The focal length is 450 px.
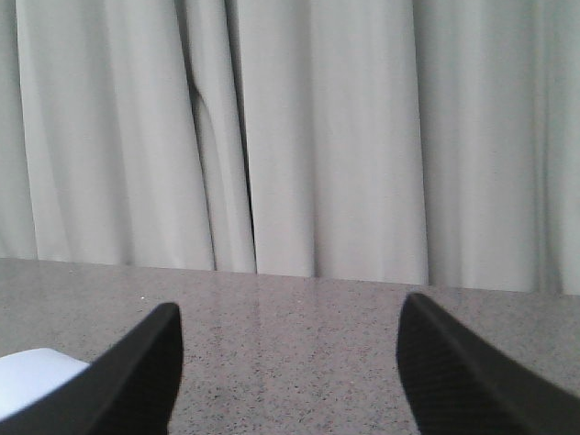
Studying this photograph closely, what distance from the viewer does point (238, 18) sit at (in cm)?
64.4

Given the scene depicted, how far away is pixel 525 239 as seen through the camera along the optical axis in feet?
1.965

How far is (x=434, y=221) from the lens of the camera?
634mm

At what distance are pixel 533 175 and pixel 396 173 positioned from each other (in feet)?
0.564

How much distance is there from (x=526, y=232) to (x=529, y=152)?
0.344ft

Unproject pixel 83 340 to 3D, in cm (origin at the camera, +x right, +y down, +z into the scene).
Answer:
(-24.1, 14.4, 53.3)

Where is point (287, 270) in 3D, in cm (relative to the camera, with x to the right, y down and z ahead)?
(-0.4, 8.3, 70.6)

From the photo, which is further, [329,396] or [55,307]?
[55,307]

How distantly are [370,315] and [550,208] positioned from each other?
278 mm

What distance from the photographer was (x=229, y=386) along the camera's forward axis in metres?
0.428

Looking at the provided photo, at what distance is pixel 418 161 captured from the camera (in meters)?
0.615

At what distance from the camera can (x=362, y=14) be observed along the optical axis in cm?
59.6

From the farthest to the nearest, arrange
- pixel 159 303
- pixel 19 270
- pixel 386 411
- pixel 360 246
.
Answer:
pixel 19 270 > pixel 360 246 > pixel 159 303 > pixel 386 411

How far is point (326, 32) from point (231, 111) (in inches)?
7.04

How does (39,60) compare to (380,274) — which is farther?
(39,60)

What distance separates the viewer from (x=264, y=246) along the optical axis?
70.7 cm

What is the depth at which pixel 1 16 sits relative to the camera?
0.769 metres

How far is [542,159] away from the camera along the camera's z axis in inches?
22.91

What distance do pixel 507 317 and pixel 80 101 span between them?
715 millimetres

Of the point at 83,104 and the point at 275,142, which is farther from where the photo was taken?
the point at 83,104

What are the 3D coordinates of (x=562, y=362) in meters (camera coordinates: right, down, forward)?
(0.262, 0.139, 0.438)

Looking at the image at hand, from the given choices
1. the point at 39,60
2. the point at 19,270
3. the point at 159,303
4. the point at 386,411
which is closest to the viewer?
the point at 386,411

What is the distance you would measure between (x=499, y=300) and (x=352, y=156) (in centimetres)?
27.2
